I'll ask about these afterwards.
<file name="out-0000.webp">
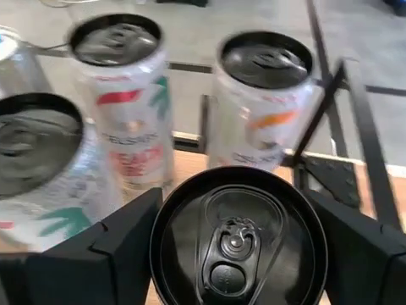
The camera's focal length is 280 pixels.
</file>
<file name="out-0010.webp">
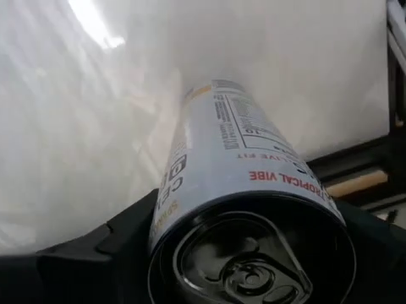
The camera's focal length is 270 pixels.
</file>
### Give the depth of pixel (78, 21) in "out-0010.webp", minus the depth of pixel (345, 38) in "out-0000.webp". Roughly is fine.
-181 cm

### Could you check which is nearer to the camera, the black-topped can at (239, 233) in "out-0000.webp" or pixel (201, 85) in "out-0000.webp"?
the black-topped can at (239, 233) in "out-0000.webp"

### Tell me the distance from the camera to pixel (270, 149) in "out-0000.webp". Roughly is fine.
approximately 17 cm

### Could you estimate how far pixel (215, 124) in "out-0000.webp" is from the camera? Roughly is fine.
approximately 18 cm

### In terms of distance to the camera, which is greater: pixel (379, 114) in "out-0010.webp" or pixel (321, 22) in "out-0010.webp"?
pixel (379, 114) in "out-0010.webp"

